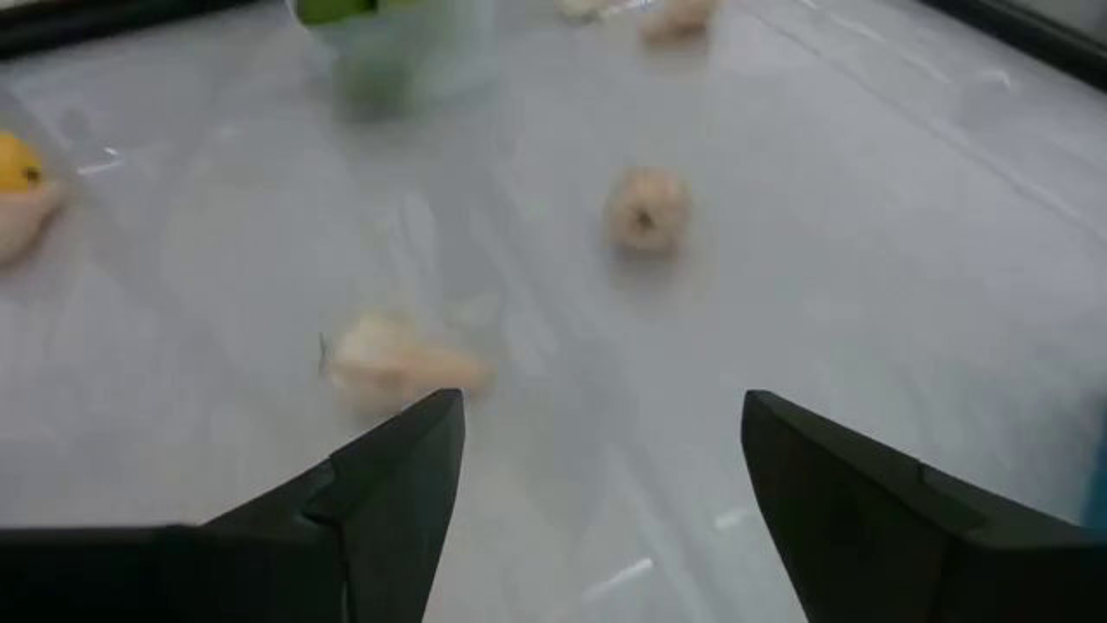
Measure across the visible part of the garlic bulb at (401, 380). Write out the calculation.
Real size ~ 3.2 cm
Edges: (384, 411), (423, 342)
Apparent size = sqrt((423 - 384)**2 + (411 - 342)**2) = 79 px
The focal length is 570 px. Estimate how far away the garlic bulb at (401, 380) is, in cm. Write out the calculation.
Distance from the camera = focal length * real size / apparent size = 570 * 3.2 / 79 = 23.1 cm
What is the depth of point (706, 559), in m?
0.202
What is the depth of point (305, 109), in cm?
39.0
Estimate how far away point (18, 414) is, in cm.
25.2
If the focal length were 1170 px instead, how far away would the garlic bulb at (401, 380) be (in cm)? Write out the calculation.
Distance from the camera = focal length * real size / apparent size = 1170 * 3.2 / 79 = 47.4 cm
